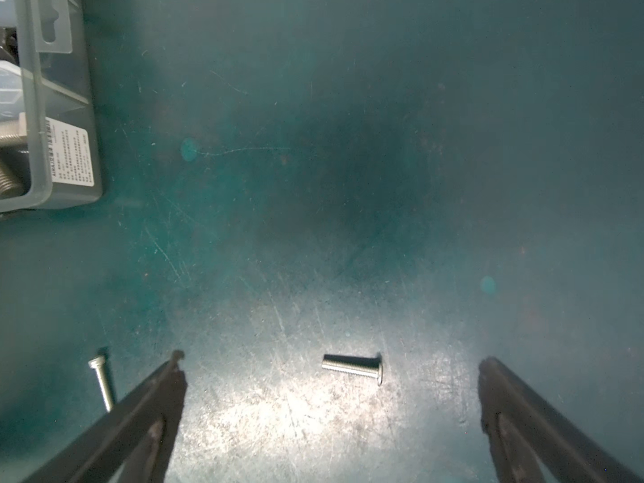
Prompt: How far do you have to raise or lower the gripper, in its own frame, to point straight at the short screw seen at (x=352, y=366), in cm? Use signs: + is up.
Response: -8.1

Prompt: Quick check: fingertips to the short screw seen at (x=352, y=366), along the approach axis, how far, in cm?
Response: 6.4

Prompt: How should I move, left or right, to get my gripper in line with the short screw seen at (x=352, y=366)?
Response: right

